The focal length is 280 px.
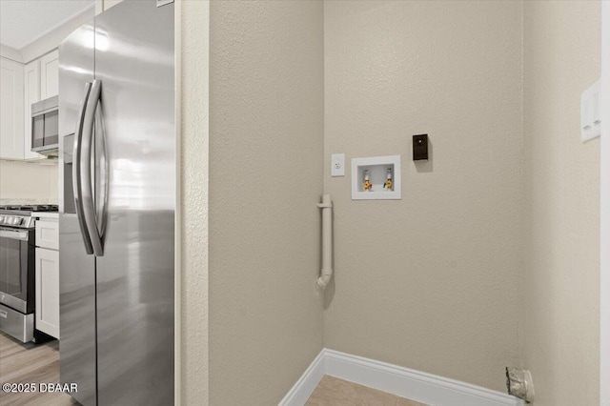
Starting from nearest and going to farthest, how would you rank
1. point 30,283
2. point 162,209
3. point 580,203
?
1. point 580,203
2. point 162,209
3. point 30,283

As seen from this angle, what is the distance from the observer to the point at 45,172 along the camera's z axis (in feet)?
10.6

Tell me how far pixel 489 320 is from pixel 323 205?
3.35 feet

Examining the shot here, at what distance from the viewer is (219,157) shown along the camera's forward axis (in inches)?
38.5

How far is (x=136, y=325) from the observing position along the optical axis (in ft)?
3.62

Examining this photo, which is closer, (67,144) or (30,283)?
(67,144)

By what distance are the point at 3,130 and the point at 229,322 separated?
3484mm

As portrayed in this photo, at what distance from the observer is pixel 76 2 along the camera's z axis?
7.84 feet

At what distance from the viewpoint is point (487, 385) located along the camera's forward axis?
1406 mm

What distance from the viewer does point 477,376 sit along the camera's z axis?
4.67 feet

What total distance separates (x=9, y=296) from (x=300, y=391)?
246 cm

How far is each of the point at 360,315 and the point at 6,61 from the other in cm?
413

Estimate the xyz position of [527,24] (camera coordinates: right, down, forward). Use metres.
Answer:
(0.99, -0.80, 1.27)

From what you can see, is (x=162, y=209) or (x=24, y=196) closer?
(x=162, y=209)

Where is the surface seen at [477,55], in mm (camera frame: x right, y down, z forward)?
(869, -739, 1427)

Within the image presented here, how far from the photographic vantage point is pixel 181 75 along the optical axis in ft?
3.20

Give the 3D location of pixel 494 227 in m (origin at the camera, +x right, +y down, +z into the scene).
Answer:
(0.93, 0.12, 1.40)

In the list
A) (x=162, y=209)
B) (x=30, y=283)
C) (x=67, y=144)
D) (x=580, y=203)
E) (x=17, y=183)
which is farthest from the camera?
(x=17, y=183)

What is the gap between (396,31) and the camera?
5.23 ft

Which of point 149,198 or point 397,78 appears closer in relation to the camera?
point 149,198

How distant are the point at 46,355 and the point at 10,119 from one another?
241 cm

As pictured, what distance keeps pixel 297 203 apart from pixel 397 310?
82 cm

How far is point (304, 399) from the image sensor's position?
151cm
